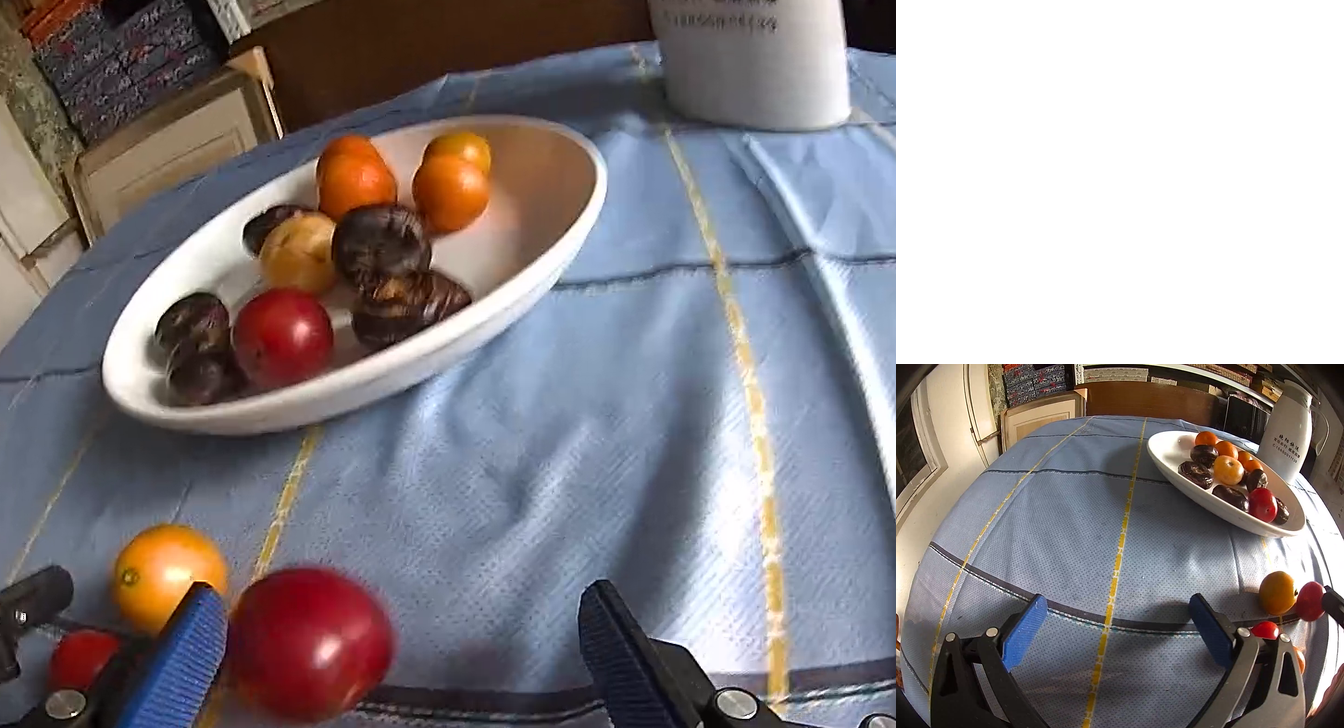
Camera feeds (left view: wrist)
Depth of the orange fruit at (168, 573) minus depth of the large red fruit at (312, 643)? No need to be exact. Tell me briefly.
Around 0.03 m deeper.
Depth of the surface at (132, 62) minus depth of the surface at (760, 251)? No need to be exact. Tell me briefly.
Around 0.95 m deeper.
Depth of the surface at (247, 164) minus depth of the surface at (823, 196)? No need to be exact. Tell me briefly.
Around 0.35 m deeper.
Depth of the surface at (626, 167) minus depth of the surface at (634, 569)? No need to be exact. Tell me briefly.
Around 0.17 m deeper.
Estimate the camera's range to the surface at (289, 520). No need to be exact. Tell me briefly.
Approximately 0.18 m.
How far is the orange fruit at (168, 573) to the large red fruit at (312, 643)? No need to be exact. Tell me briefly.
My estimate is 0.06 m.
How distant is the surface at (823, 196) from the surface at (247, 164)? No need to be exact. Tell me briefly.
About 0.55 m apart.
